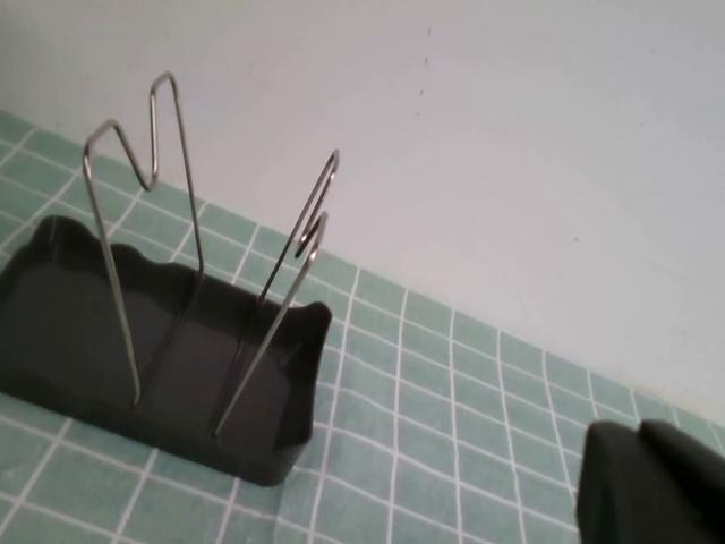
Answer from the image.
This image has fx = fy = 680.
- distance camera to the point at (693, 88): 20 in.
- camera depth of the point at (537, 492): 19 in.
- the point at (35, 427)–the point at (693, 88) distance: 19 in.
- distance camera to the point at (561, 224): 22 in.
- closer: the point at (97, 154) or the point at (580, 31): The point at (580, 31).
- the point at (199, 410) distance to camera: 16 in.
